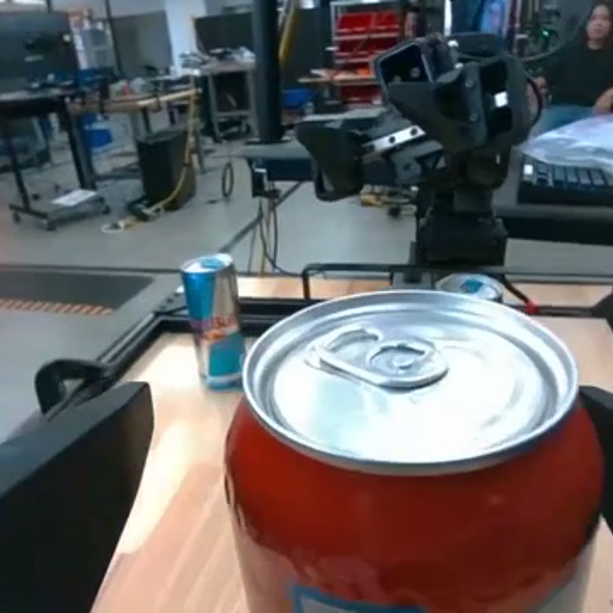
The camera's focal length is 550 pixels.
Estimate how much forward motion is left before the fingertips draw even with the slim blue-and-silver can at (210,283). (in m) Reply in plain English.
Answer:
Looks like 0.405 meters.
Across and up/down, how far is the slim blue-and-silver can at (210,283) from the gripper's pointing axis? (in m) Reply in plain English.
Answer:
To line the gripper up with the slim blue-and-silver can at (210,283) in its own frame, it should move 0.108 meters to the left and 0.098 meters down.
